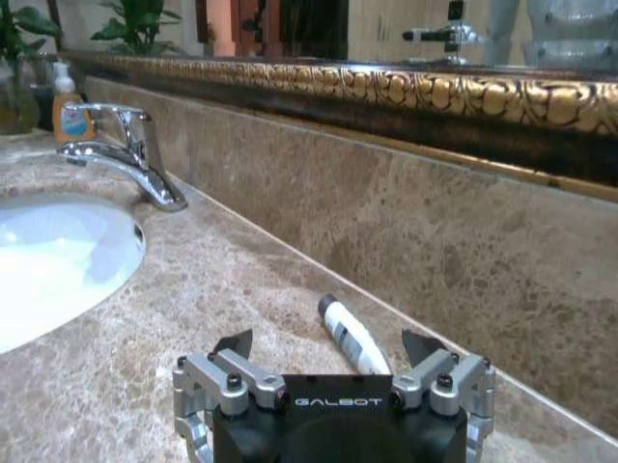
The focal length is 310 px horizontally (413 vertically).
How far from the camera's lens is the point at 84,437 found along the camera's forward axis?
8.44 inches

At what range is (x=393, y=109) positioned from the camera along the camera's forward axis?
0.287 meters

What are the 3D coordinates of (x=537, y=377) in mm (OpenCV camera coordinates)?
(180, 83, 248)

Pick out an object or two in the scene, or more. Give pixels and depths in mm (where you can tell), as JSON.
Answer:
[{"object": "chrome faucet", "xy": [126, 155], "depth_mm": 524}, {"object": "sink", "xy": [48, 260]}, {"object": "marble backsplash", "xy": [406, 222], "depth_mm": 305}]

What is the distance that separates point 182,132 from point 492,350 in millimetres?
573

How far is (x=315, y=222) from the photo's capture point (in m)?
0.394

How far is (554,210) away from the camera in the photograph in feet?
0.727

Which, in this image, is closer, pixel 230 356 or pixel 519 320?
pixel 230 356

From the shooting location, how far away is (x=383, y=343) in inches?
11.62

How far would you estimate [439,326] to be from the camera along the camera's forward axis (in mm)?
300

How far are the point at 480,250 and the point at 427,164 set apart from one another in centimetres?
7.1

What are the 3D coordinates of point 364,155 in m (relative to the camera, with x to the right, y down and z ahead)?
(0.055, -0.065, 0.325)

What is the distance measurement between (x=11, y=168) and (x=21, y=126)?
35.7 cm

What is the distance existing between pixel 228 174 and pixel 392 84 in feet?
1.050

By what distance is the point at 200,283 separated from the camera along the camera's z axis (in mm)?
365

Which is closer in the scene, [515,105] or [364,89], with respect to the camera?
[515,105]

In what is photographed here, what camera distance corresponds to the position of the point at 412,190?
29.5 centimetres

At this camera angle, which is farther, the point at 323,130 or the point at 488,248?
the point at 323,130
